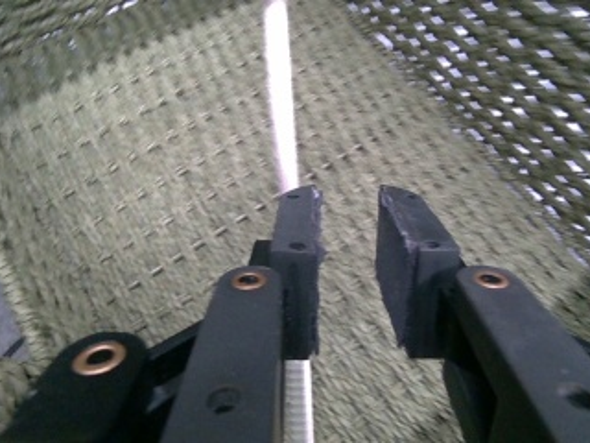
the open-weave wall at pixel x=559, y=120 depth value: 0.20 m
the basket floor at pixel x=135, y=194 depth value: 0.24 m
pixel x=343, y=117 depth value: 0.26 m
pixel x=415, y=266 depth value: 0.08 m
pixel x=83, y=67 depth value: 0.28 m
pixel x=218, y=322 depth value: 0.07 m
